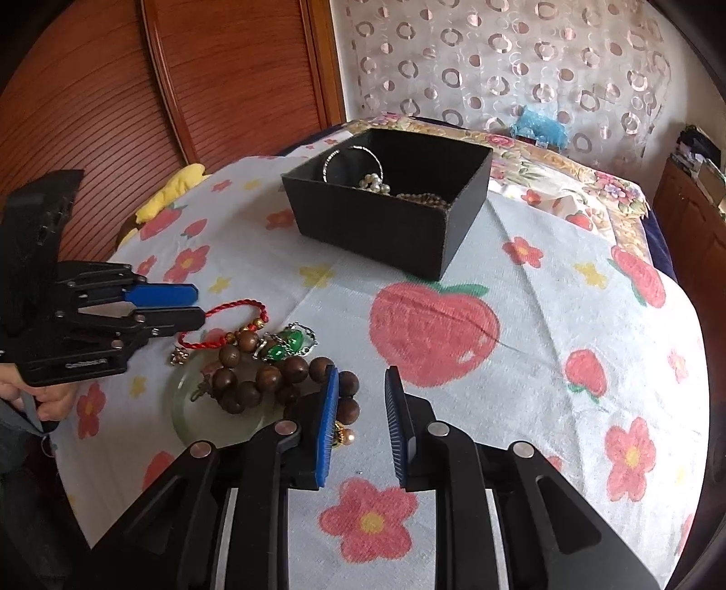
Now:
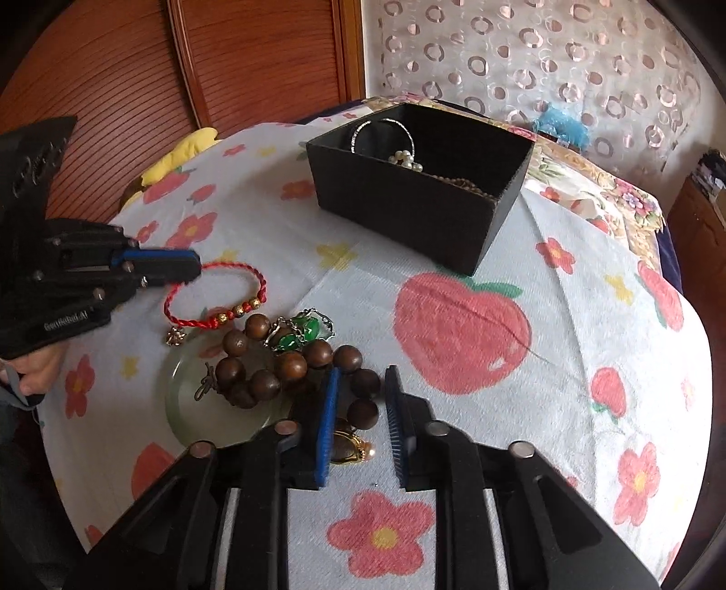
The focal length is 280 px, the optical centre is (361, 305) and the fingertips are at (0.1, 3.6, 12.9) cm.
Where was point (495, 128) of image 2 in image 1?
[456, 142]
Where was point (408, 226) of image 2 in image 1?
[377, 243]
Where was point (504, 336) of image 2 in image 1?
[472, 331]
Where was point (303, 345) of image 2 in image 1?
[288, 355]
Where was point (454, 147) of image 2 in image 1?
[420, 165]
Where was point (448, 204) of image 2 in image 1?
[410, 220]
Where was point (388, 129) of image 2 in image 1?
[357, 155]
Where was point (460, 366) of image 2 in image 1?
[431, 361]
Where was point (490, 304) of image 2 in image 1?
[457, 304]
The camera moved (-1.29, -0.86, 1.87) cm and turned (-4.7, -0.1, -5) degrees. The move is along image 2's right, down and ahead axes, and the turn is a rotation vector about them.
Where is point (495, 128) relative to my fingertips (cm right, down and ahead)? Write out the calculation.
In image 1: (456, 142)
Lens distortion: too large to triangulate
Depth by eye ≈ 17.5 cm
Right of the camera ≈ 10.9 cm
Down from the camera ≈ -14.4 cm
Offset = (right, down, depth) − fingertips = (10.9, -14.4, 17.5) − (0.1, 3.6, 12.9) = (10.8, -18.0, 4.6) cm
Between the fingers? no
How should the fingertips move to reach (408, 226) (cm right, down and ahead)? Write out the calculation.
In image 1: (377, 243)
Lens distortion: small
Without the rotation = (377, 243) rotated by (4.7, 0.1, 5) degrees = (384, 220)
Parallax in x = 384 − 408 = -24 px
Pixels from centre = 384 − 361 = 23 px
Depth = (focal length × move right − pixels from centre × move ahead) / parallax = (280 × (-1.29) − 23 × 1.87) / (-24) = (-361.2 − 43.01) / (-24) = -404.21 / (-24) = 16.8 cm
Right of the camera ≈ 2.9 cm
Down from the camera ≈ -4.9 cm
Offset = (right, down, depth) − fingertips = (2.9, -4.9, 16.8) − (0.1, 3.6, 12.9) = (2.8, -8.5, 3.9) cm
Between the fingers? no
